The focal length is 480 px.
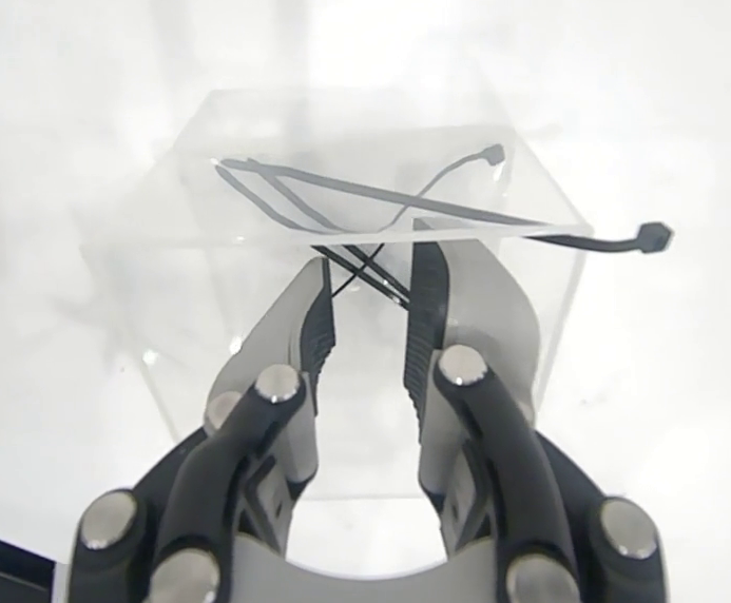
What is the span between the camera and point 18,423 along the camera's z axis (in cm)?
19.1

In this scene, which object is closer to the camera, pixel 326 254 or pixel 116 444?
pixel 326 254

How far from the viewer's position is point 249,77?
10.4cm

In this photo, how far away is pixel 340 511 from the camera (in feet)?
0.78

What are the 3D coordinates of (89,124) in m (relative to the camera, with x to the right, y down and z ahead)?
(-0.068, -0.044, 0.112)

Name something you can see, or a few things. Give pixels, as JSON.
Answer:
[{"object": "zip tie", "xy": [402, 201]}]

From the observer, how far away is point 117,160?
118mm

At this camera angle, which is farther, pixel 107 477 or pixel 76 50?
pixel 107 477

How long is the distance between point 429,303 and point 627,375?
108mm

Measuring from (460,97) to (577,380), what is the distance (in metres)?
0.12

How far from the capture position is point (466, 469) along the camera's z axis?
82 millimetres

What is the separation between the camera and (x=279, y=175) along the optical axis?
12.0 centimetres

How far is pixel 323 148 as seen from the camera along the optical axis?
116mm

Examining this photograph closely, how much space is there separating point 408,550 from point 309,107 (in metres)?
0.24

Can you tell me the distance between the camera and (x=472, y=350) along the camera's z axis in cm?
9.1

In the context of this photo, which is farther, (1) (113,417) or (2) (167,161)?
(1) (113,417)

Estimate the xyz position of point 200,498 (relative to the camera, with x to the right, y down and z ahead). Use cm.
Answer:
(-2.4, 2.8, 7.1)
